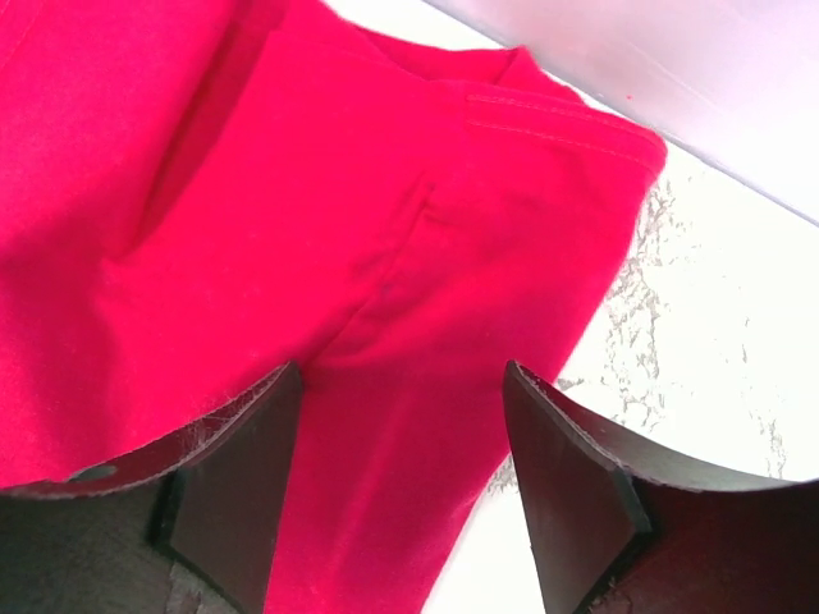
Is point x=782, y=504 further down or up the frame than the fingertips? down
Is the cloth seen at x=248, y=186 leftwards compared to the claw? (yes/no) yes
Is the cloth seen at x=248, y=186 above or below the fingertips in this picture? above
